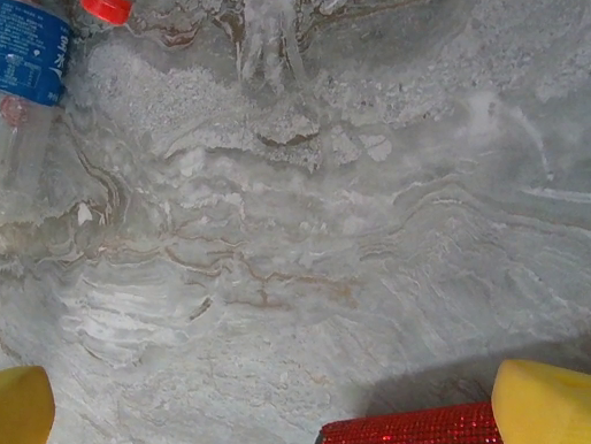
How far is the red cap @ x=105, y=2 in front of your fingers, counting only the direction they point? Use cm. Digits only. 24.5
Up-down offset from the TCP line to the red cap @ x=105, y=2, per the wrist camera? Use cm. Digits only. Positive means up. +7.3
Do I correct left or right to get aligned with the red cap @ x=105, y=2? left
